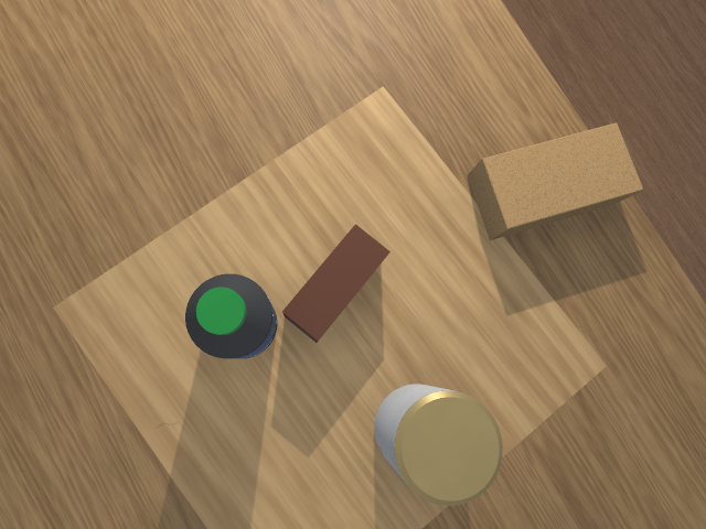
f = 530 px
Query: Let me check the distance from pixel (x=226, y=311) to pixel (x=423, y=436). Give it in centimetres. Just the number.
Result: 15.3
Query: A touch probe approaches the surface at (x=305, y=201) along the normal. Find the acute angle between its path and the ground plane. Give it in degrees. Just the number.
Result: 90
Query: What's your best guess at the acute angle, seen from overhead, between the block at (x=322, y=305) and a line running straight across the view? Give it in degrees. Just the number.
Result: 51
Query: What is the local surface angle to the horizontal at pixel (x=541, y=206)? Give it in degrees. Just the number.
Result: 0
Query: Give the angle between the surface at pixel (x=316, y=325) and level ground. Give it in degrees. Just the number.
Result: 0
